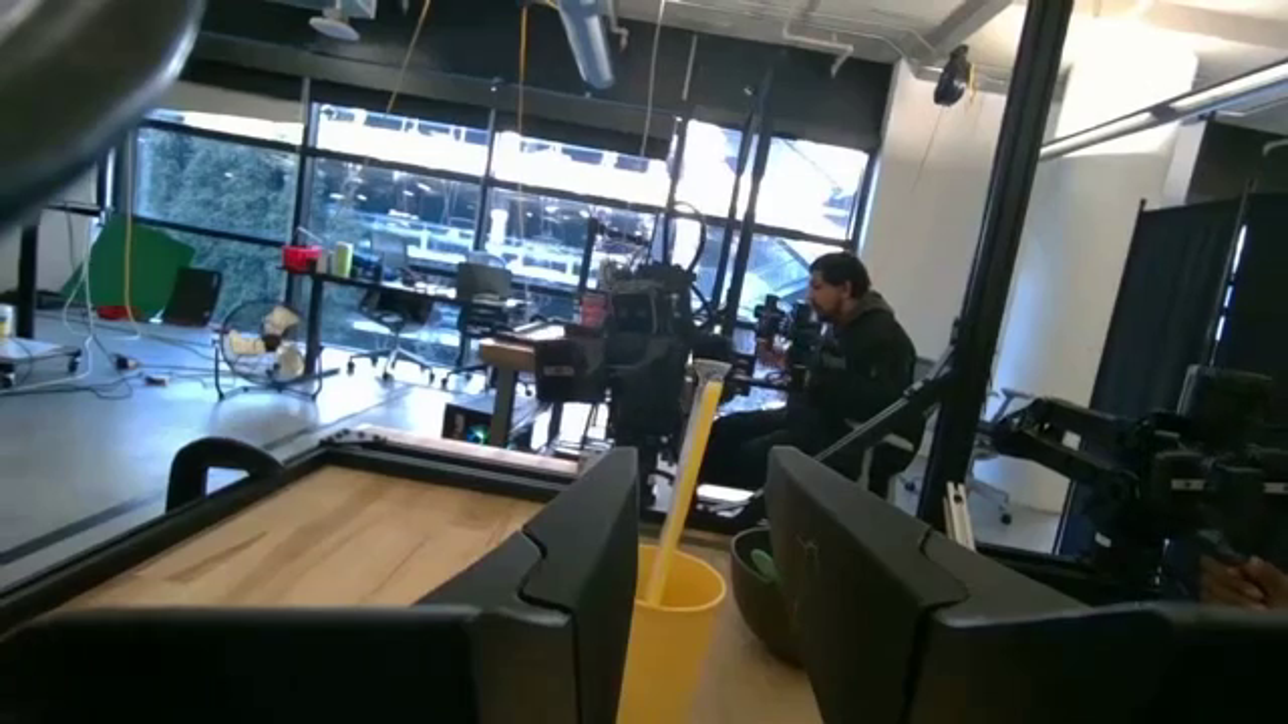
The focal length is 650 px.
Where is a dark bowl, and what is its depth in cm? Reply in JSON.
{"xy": [761, 604], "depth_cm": 49.3}
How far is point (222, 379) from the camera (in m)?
4.05
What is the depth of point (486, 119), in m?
4.67
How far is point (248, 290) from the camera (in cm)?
472.9
